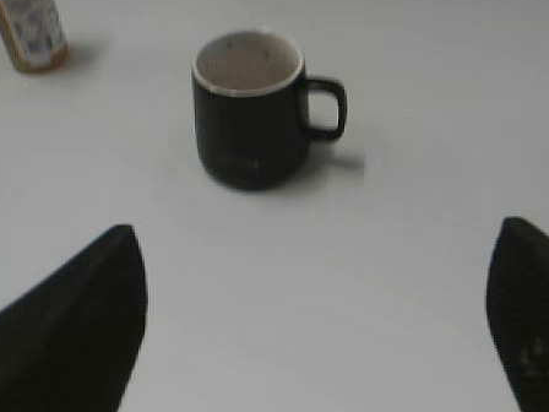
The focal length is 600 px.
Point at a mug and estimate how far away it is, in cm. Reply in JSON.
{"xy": [277, 140], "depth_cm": 42.7}
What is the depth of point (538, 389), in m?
0.10
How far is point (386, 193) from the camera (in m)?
0.46
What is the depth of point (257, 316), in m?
0.38
